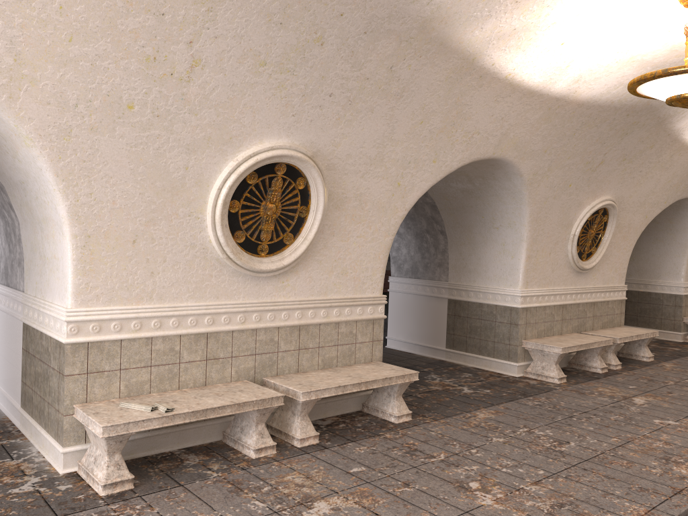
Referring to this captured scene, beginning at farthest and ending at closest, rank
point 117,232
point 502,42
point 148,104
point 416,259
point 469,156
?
point 416,259 → point 469,156 → point 502,42 → point 117,232 → point 148,104

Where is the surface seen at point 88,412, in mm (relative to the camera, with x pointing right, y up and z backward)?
(-1840, -1114, -4288)

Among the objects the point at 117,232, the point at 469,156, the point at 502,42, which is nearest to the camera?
the point at 117,232

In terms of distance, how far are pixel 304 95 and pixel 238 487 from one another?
10.2 feet

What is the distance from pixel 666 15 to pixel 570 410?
13.6ft

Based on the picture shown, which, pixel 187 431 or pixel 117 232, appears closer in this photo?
pixel 117 232

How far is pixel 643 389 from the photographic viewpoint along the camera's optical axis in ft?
25.9

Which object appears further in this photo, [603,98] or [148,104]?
[603,98]

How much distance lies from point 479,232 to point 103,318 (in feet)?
18.8

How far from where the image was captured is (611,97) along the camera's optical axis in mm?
6987

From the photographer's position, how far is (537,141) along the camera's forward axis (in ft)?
23.4

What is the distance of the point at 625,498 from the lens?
438 cm

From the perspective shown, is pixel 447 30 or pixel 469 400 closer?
pixel 447 30

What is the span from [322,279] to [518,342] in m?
3.72

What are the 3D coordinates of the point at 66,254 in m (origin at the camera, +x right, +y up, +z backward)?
(-2.05, 0.02, -4.40)

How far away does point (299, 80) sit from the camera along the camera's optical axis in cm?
481

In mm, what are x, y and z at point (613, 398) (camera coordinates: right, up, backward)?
(3323, -1734, -7340)

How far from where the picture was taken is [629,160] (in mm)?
8651

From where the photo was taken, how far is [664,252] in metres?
12.5

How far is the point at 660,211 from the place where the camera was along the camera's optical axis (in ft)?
34.4

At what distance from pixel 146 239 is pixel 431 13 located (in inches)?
114

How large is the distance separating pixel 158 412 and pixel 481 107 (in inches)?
167

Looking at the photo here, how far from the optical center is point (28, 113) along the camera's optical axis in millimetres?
3875
